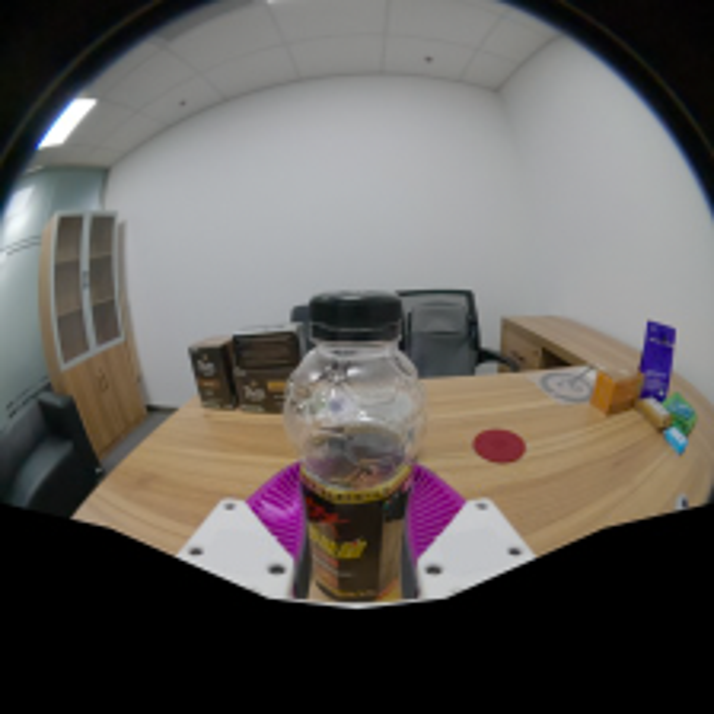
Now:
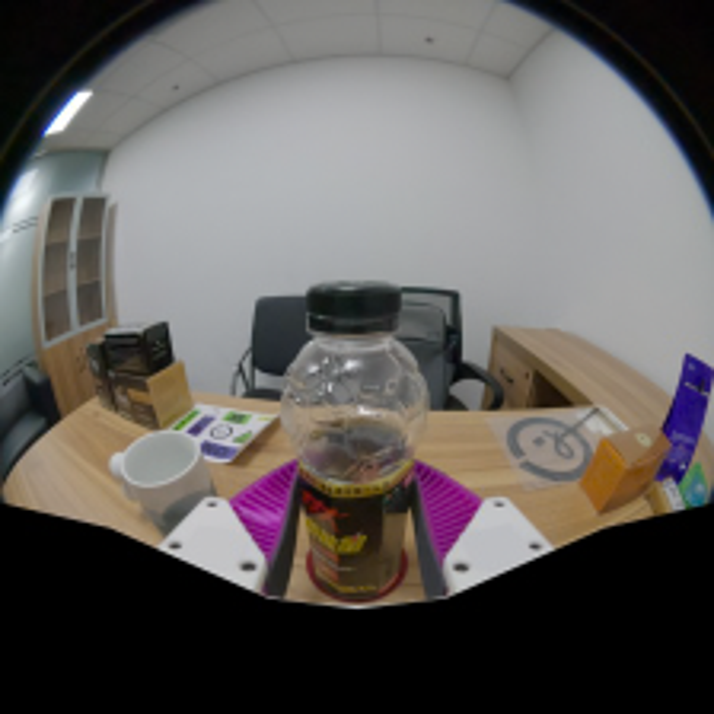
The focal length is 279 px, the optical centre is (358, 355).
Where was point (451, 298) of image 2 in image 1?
[465, 296]
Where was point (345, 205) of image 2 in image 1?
[365, 219]
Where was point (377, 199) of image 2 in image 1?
[393, 213]
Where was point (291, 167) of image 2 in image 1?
[312, 184]
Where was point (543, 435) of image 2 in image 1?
[561, 380]
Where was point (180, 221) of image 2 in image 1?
[201, 237]
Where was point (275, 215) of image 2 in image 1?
[301, 229]
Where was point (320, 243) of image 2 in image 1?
[345, 254]
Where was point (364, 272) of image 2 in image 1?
[387, 278]
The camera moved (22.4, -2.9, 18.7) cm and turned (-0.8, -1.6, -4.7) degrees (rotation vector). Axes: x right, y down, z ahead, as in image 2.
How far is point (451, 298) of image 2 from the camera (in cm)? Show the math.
Match in image 1: (465, 296)
Lens distortion: too large to triangulate
Estimated depth ≈ 114.1 cm
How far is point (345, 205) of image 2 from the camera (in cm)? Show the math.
Match in image 1: (365, 219)
Lens distortion: too large to triangulate
Estimated depth ≈ 134.1 cm
